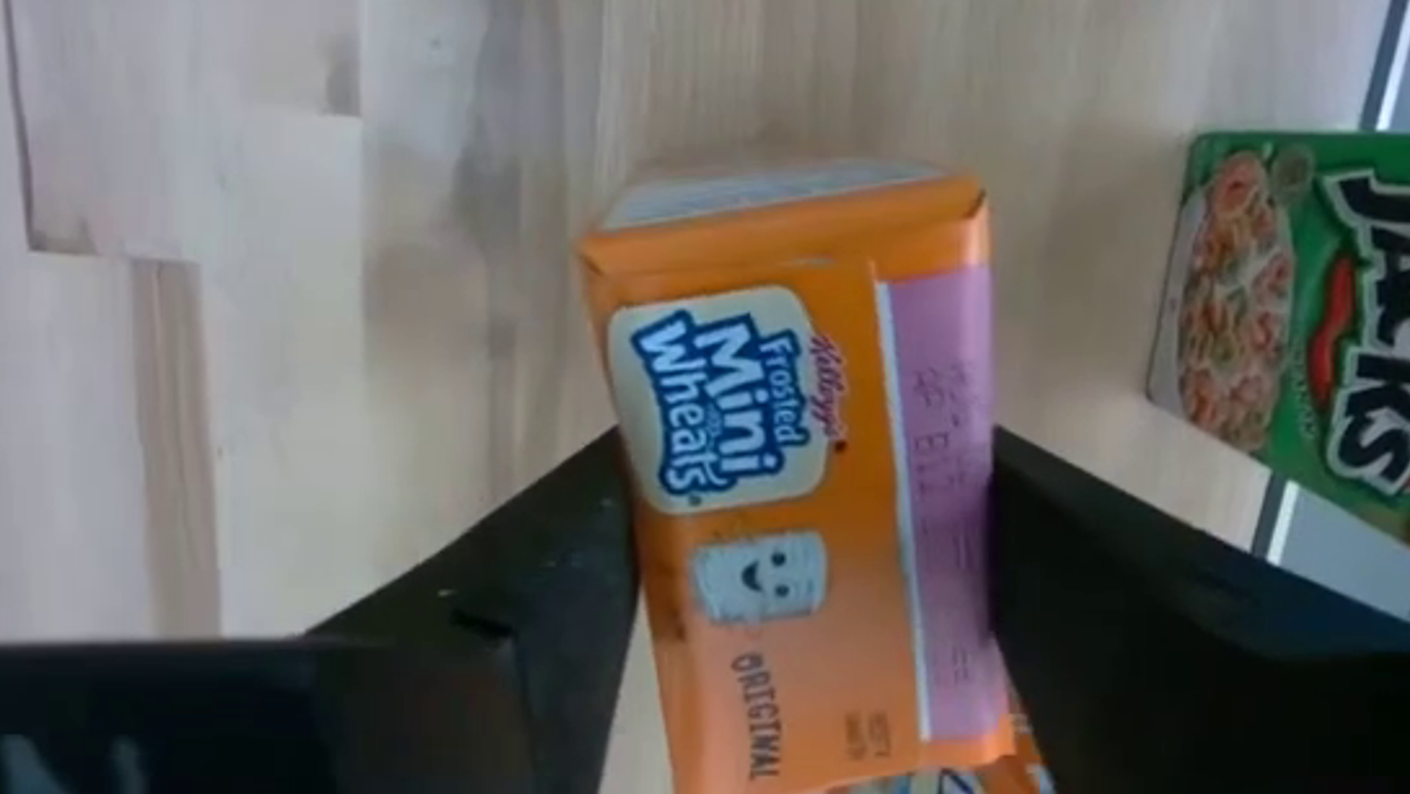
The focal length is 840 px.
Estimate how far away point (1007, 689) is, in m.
0.099
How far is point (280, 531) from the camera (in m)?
0.255
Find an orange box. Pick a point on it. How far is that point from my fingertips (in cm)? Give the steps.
Where the fingertips would meet: at (828, 467), depth ≈ 10.9 cm
Orange box: at (816, 515), depth ≈ 9.0 cm
Forward = object depth − fingertip depth = 9.0 − 10.9 = -1.9 cm
Right of the fingertips ≈ -0.3 cm
Down from the fingertips ≈ 0.2 cm
Straight-line distance = √(forward² + right² + down²) = √((-1.9)² + (-0.3)² + 0.2²) = 1.9 cm
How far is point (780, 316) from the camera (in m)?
0.085
